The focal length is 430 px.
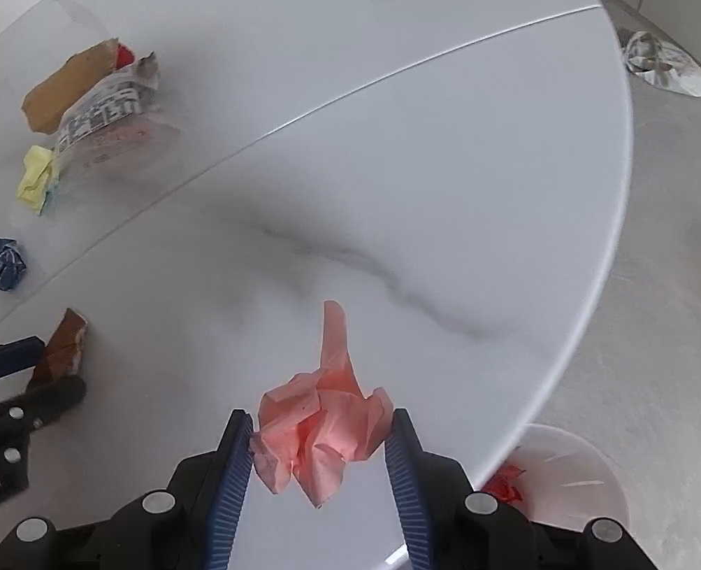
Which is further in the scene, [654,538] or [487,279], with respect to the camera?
[654,538]

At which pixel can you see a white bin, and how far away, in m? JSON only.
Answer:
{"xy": [576, 483], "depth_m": 0.390}

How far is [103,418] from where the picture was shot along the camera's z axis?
188 mm

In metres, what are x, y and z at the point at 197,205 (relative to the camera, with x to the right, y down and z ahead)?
(-0.083, -0.044, 0.225)

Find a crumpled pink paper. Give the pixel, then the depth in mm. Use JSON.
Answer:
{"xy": [325, 420], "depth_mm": 106}

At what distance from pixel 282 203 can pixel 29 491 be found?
223mm

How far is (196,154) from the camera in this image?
0.789 ft

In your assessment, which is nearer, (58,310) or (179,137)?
(58,310)

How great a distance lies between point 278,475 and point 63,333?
0.565 feet

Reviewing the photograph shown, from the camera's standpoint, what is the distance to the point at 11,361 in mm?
183

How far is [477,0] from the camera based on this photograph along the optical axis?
26.1 centimetres

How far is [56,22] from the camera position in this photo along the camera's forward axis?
0.413 m

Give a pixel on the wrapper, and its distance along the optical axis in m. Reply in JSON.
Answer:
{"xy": [66, 344], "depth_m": 0.196}

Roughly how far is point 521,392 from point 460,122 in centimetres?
14.2

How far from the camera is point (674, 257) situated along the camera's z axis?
89.5cm

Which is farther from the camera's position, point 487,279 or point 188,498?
point 487,279

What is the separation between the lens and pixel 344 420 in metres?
0.107

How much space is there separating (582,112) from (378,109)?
0.120 meters

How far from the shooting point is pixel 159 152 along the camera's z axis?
0.248 meters

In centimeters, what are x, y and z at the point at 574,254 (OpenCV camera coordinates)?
(10.5, -1.5, 18.2)
